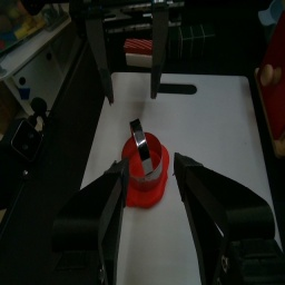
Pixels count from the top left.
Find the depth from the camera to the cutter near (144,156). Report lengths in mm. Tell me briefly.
The depth is 204 mm.
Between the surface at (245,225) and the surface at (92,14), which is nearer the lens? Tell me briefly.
Closer: the surface at (245,225)
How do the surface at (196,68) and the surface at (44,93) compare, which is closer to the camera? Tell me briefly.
That would be the surface at (196,68).
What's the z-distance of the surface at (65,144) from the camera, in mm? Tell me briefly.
Depth: 306 mm.
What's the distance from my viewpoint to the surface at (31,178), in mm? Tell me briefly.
Somewhere near 281 mm.
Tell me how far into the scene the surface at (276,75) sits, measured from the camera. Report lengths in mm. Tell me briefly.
Roughly 249 mm.
